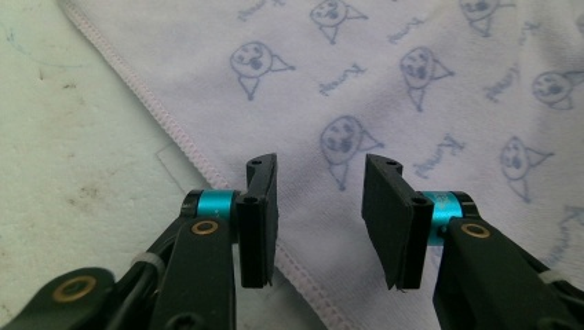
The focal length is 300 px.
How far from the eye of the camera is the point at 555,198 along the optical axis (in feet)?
0.37

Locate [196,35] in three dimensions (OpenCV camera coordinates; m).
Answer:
(-0.046, -0.062, 0.142)

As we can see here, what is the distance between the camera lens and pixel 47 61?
138mm

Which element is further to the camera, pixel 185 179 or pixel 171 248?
pixel 185 179

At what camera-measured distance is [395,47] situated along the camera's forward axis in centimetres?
15.3

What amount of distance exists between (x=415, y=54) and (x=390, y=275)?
0.396ft

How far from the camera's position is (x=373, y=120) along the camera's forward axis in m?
0.13

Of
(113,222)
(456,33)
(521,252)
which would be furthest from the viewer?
(456,33)

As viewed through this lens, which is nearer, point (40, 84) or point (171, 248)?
point (171, 248)

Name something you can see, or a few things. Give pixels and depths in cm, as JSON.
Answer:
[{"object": "white table cover", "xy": [69, 158], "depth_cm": 11.8}]

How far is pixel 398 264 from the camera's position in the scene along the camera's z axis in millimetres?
70

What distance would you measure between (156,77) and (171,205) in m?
0.06

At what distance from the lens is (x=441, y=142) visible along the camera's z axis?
0.412ft

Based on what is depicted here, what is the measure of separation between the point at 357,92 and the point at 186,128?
7.4 centimetres

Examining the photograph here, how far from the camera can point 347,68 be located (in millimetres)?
142

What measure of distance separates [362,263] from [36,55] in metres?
0.17

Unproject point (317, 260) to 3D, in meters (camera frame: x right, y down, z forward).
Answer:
(0.008, 0.029, 0.092)

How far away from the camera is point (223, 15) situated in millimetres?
152
